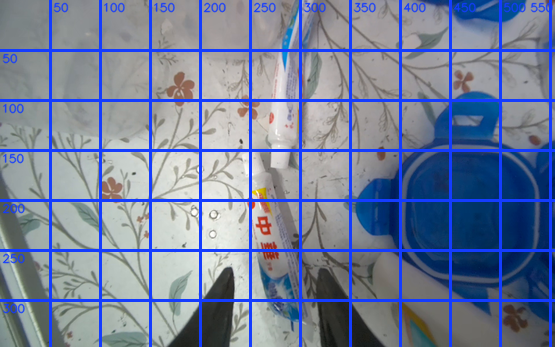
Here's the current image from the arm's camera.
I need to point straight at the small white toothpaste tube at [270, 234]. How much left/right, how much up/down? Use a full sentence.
Aligning the claw with the small white toothpaste tube at [270, 234] in the end effector's frame takes 0.3 cm left and 0.9 cm up.
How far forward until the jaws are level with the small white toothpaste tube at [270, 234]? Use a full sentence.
To be level with the small white toothpaste tube at [270, 234], the gripper must still advance 2.0 cm.
